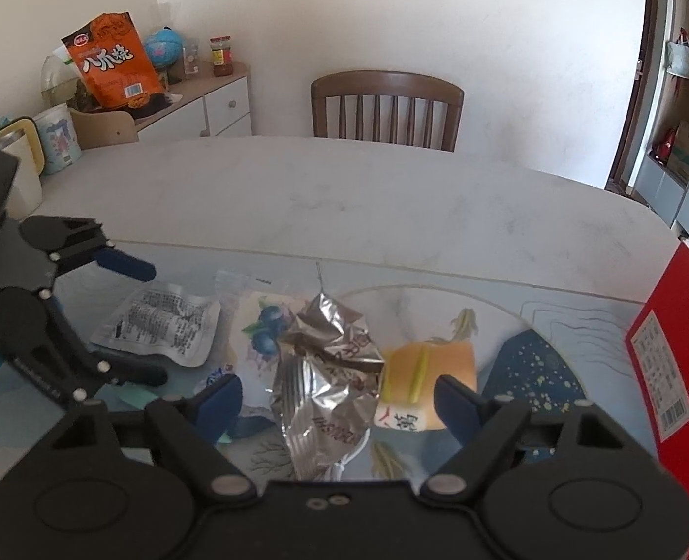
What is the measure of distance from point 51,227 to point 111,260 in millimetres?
60

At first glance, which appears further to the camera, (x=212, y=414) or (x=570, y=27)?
(x=570, y=27)

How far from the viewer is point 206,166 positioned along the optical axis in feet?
1.592

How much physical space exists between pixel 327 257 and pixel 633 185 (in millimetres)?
3158

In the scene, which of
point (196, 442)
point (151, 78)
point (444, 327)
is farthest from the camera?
point (151, 78)

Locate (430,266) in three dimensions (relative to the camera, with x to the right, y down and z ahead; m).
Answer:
(0.077, -0.012, 0.320)

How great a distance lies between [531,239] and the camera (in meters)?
0.360

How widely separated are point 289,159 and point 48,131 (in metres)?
0.506

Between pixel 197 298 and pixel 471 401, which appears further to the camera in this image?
pixel 197 298

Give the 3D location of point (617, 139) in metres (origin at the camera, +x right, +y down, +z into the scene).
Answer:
(0.955, -0.502, 0.946)

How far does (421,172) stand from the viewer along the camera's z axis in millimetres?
468

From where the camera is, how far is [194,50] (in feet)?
3.280

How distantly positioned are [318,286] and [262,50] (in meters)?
1.072

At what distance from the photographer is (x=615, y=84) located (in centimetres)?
82.8

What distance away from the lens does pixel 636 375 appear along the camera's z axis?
224mm

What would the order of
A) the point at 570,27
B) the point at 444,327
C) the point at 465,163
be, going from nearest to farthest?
the point at 444,327 < the point at 465,163 < the point at 570,27

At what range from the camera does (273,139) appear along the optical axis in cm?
55.4

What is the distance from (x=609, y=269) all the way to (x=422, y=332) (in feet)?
0.820

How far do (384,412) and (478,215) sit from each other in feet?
0.933

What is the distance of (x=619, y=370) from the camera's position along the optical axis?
229 mm

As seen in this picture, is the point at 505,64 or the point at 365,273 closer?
the point at 365,273

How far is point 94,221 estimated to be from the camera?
257 millimetres

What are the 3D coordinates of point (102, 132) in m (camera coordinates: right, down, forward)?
(-0.506, -0.317, 0.600)
